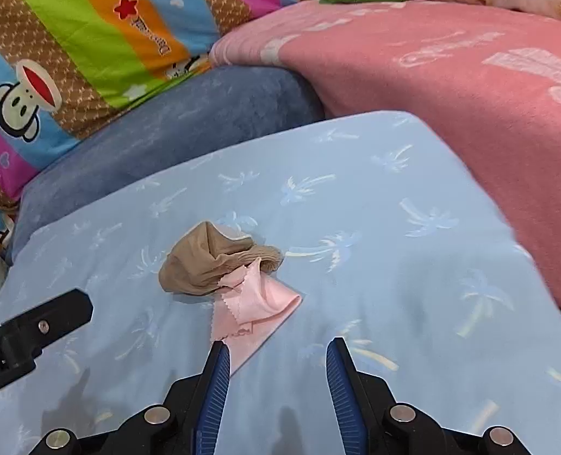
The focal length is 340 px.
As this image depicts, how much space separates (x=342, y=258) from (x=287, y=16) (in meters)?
0.925

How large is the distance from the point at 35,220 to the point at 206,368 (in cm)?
63.6

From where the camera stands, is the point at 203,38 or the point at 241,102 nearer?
the point at 241,102

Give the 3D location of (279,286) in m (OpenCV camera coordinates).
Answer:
(-0.001, 0.041, 0.232)

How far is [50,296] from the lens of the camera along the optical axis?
333 millimetres

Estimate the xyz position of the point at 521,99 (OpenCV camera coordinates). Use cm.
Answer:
(25.5, -14.7, 27.4)

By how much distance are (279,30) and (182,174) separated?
0.577m

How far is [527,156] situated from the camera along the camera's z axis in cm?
28.7

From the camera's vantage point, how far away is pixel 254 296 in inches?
8.67

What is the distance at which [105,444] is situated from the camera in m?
0.065

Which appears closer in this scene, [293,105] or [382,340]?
[382,340]

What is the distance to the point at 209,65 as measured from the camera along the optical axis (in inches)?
37.19

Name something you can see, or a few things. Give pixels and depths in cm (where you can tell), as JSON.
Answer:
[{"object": "striped monkey-print cover", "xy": [31, 14]}, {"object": "stocking", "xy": [210, 259], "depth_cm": 21.7}, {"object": "pink blanket", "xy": [520, 96], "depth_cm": 27.6}]

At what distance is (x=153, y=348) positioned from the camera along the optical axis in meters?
0.231

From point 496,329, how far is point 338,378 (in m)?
0.132

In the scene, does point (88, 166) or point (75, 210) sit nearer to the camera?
point (75, 210)

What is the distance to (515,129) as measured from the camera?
28.6cm

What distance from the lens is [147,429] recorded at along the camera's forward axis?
66 millimetres
